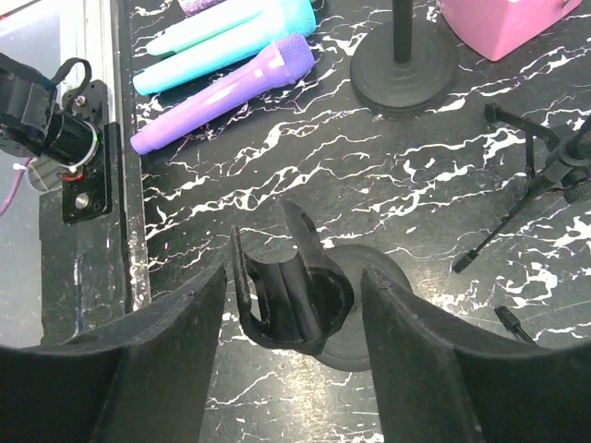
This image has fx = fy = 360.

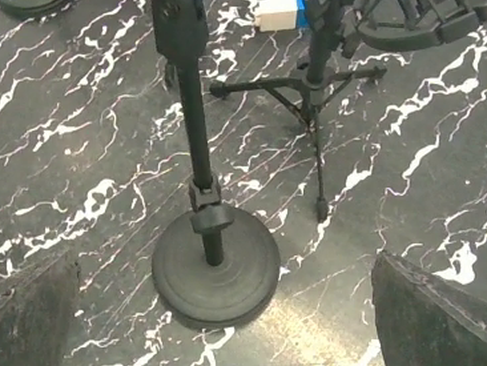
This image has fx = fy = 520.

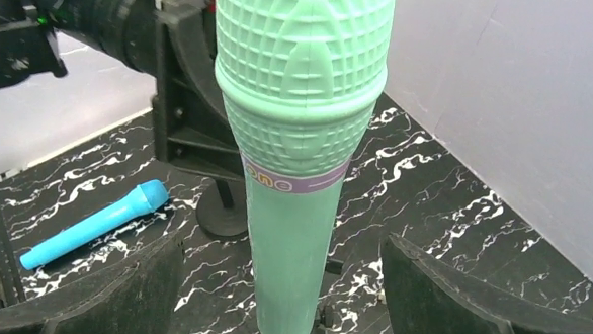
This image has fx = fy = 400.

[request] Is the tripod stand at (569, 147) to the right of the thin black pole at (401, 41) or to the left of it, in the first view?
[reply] right
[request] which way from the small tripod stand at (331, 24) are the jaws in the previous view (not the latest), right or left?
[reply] left
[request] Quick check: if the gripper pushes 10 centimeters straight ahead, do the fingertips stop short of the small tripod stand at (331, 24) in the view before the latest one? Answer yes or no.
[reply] yes
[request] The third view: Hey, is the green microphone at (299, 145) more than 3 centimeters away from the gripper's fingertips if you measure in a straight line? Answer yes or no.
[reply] yes
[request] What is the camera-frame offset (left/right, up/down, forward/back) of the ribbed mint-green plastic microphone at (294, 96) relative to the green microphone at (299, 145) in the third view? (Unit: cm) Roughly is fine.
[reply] left 0 centimeters, up 1 centimeter, back 1 centimeter
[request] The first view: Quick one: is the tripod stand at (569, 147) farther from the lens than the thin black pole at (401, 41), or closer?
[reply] closer
